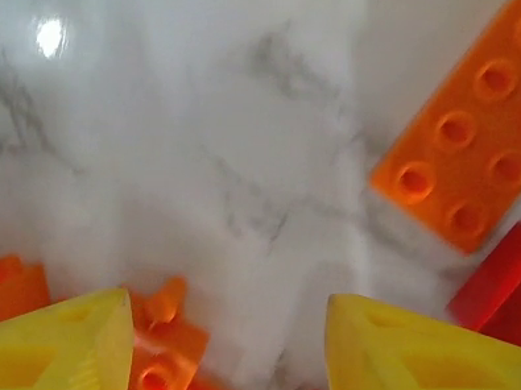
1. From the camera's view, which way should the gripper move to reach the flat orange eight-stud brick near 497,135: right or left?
Right.
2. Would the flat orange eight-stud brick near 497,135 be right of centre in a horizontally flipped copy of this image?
No.
